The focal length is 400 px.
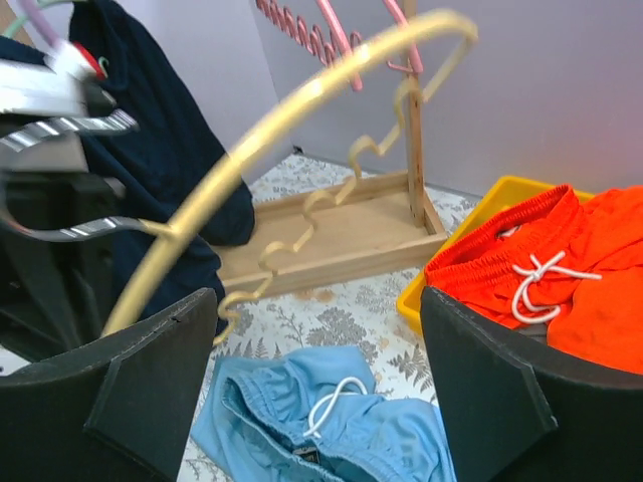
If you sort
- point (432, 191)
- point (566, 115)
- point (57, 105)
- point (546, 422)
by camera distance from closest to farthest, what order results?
point (546, 422) → point (57, 105) → point (566, 115) → point (432, 191)

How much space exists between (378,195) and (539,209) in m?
0.326

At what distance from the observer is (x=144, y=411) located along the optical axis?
8.8cm

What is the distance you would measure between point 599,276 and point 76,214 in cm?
57.2

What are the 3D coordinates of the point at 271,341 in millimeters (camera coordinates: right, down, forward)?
(-82, 157, 644)

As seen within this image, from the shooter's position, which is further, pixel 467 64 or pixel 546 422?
pixel 467 64

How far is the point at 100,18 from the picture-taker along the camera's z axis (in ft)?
1.817

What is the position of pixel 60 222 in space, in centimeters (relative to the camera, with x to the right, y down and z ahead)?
(-15.2, -1.3, 22.8)

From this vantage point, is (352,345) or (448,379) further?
(352,345)

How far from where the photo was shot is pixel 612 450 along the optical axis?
5.5 centimetres

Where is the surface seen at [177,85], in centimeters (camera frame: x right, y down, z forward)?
(-25.7, -28.4, 69.7)

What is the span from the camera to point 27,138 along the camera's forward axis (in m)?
0.203

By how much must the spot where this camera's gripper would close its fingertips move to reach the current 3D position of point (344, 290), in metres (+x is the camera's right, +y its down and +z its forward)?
(0.040, 0.060, 0.545)

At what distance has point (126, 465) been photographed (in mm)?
81

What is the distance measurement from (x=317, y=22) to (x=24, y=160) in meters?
0.738

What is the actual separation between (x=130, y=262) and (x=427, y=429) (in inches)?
17.61

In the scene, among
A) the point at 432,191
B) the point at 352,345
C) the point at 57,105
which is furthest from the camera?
the point at 432,191

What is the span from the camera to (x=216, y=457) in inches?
20.17

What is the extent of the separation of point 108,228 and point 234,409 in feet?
1.146

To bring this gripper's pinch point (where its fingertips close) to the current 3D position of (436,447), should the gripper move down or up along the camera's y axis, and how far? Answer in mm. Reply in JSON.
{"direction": "down", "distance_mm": 183}

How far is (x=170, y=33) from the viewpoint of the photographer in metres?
0.798

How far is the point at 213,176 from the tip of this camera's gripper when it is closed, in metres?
0.079

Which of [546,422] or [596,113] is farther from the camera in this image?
[596,113]

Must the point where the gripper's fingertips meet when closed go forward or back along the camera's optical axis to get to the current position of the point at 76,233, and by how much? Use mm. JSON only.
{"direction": "forward", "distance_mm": 72}

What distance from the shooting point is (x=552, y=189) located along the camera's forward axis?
628mm

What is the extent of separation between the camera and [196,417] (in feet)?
1.866

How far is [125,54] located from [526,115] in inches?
25.46
